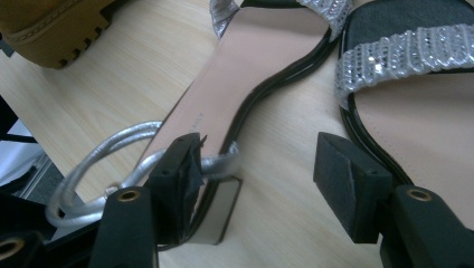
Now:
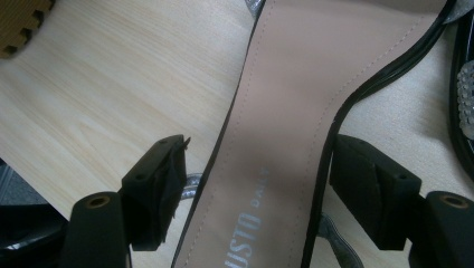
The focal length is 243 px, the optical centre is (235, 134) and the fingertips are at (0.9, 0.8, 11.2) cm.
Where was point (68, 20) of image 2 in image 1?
[106, 45]
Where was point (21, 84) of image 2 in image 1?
[63, 85]
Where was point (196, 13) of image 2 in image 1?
[187, 40]
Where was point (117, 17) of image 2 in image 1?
[138, 43]
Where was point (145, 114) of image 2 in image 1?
[142, 103]
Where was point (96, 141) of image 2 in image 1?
[104, 122]
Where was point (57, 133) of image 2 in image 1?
[78, 118]
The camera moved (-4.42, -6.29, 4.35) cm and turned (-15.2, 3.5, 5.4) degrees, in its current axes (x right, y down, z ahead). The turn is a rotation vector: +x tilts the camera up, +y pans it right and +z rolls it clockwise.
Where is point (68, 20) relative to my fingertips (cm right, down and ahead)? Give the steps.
Same point in image 1: (106, 45)
Lens distortion: small
Without the rotation = (106, 45) rotated by (15.2, -3.5, -5.4) degrees = (53, -27)
Disparity in y = -27 - 20 = -47 px
Pixels from centre = -27 - 134 = -161 px
Depth = (focal length × move down - pixels from centre × move ahead) / disparity = (243 × (-6.29) - (-161) × 4.35) / (-47) = (-1528.47 - (-700.35)) / (-47) = -828.12 / (-47) = 17.6 cm
Right of the camera ≈ -12.2 cm
Down from the camera ≈ -8.4 cm
Offset = (right, down, depth) - fingertips = (-12.2, -8.4, 17.6) - (0.9, 0.8, 11.2) = (-13.1, -9.2, 6.4) cm
Is that point where the fingertips would close? no
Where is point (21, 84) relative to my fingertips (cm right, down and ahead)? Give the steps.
Same point in image 1: (63, 85)
Lens distortion: small
Without the rotation = (63, 85) rotated by (15.2, -3.5, -5.4) degrees = (15, 28)
Disparity in y = 28 - 84 = -56 px
Pixels from centre = 28 - 134 = -106 px
Depth = (focal length × move down - pixels from centre × move ahead) / disparity = (243 × (-6.29) - (-106) × 4.35) / (-56) = (-1528.47 - (-461.1)) / (-56) = -1067.37 / (-56) = 19.1 cm
Right of the camera ≈ -17.0 cm
Down from the camera ≈ -4.0 cm
Offset = (right, down, depth) - fingertips = (-17.0, -4.0, 19.1) - (0.9, 0.8, 11.2) = (-17.9, -4.8, 7.9) cm
Is that point where the fingertips would close? no
